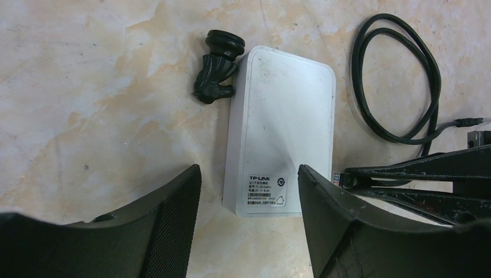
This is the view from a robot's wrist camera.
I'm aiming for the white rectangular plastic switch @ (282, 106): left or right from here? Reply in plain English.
Relative to the end effector, the white rectangular plastic switch falls on the right.
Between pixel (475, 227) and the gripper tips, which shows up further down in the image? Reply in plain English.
Pixel (475, 227) is further down in the image.
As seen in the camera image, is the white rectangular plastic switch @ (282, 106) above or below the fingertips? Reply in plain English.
The white rectangular plastic switch @ (282, 106) appears above the fingertips in the camera image.
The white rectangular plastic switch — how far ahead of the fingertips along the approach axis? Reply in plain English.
Ignoring sideways offset, the white rectangular plastic switch is ahead of the fingertips along the approach axis by 0.034 meters.
